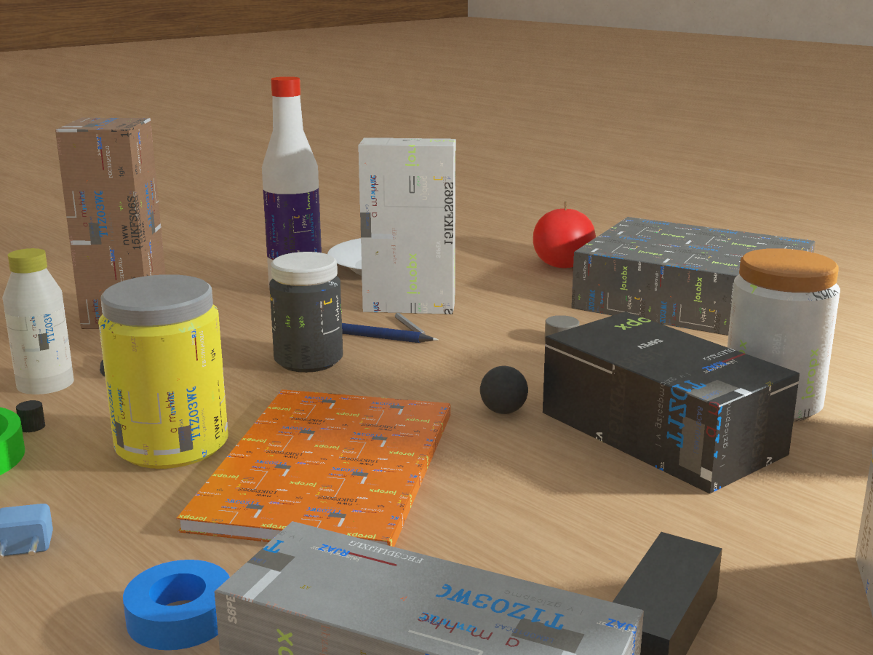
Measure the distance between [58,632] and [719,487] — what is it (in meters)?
0.45

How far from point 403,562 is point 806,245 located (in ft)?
2.40

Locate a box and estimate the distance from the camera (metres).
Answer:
[407, 225], 1.062 metres

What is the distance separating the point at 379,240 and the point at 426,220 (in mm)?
53

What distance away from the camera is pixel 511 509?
0.72m

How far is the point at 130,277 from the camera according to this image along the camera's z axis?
1032 mm

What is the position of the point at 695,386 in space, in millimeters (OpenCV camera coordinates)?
(186, 42, 748)

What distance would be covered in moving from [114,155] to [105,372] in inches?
11.88

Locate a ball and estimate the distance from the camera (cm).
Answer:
(503,389), 84.4 cm

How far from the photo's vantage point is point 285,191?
43.51 inches

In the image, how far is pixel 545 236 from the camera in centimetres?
121.3

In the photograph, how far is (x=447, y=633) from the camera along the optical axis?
0.48m

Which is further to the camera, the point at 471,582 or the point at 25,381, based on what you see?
the point at 25,381

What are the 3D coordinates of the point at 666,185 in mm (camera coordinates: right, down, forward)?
(364, -225, 1653)

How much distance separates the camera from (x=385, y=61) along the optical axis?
10.680ft

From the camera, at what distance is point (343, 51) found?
11.611ft

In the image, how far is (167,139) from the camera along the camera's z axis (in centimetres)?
202.7

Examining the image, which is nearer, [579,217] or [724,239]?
[724,239]

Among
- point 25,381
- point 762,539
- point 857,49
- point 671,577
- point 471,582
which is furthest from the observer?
point 857,49
